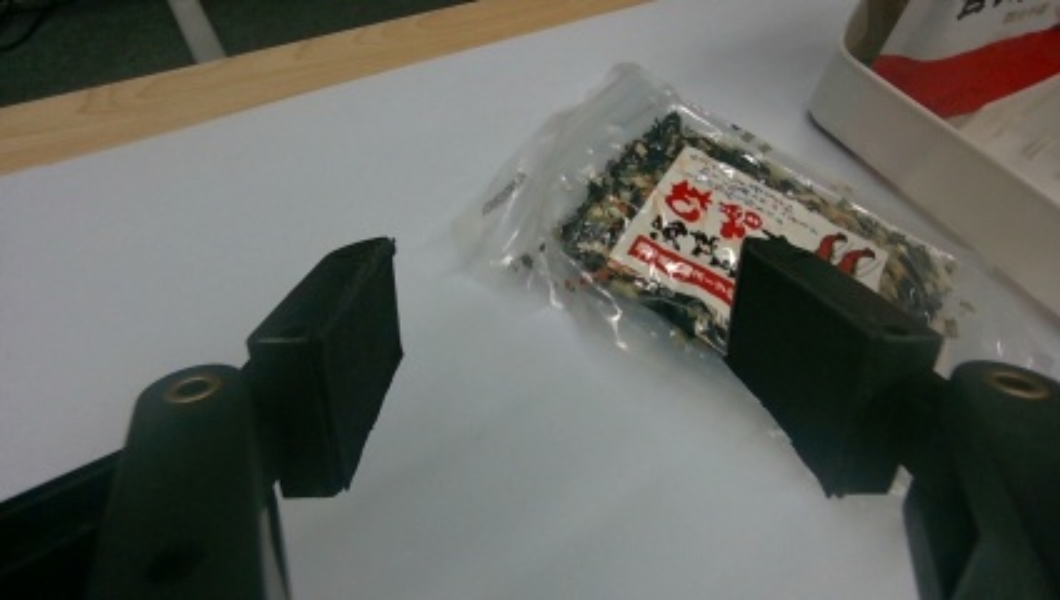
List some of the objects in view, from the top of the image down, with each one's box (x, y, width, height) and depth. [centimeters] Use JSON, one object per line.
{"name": "white box", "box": [810, 0, 250, 315], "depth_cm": 27.6}
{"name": "red and white packet", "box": [872, 0, 188, 120], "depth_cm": 29.3}
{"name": "clear plastic food packet", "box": [458, 65, 522, 287], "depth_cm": 26.8}

